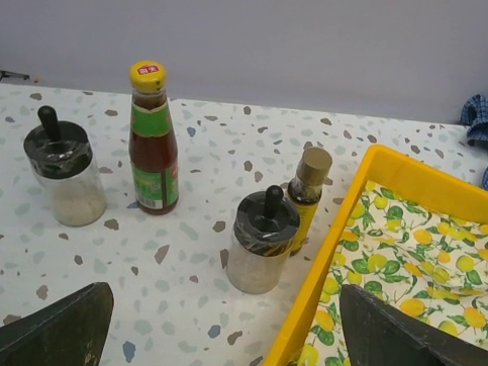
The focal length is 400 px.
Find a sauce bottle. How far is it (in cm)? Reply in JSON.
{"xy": [152, 149], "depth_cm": 40.5}
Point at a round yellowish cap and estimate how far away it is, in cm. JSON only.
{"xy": [147, 74], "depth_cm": 34.9}
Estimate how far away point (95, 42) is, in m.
0.584
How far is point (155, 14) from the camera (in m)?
0.550
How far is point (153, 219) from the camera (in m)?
0.489
